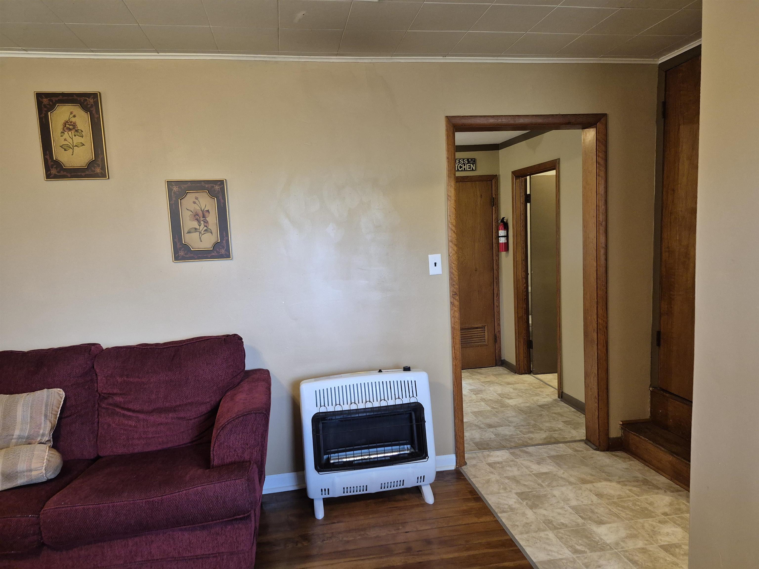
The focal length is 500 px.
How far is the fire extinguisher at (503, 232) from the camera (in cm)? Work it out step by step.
Endpoints: (502, 217), (503, 252)
Real span: about 33.8 cm
Apparent span = sqrt((503 - 502)^2 + (252 - 217)^2) = 35 px
Depth = focal length * real span / apparent span = 500 * 33.8 / 35 = 482.9 cm
